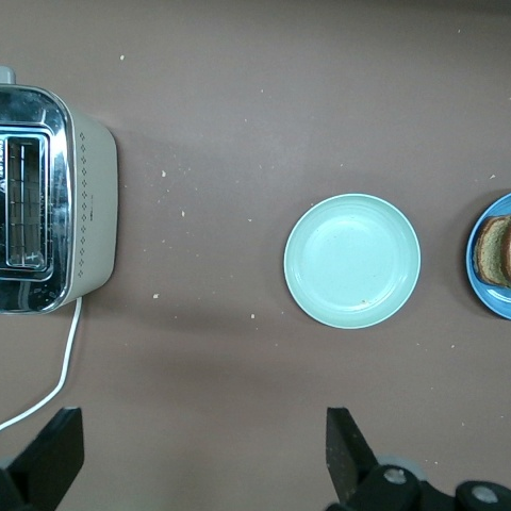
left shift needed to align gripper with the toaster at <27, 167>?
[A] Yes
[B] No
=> A
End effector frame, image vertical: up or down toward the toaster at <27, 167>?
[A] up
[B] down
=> A
